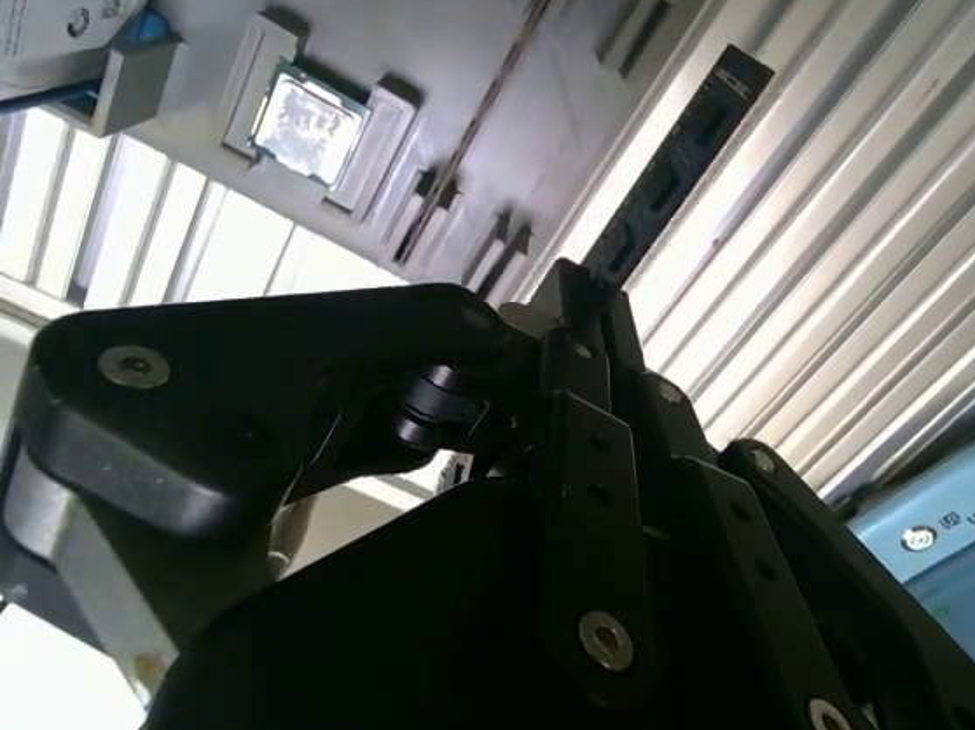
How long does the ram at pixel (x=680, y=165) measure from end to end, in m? About 0.052 m, I think.
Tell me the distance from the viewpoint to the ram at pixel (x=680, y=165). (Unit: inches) I'd say 5.3 in.
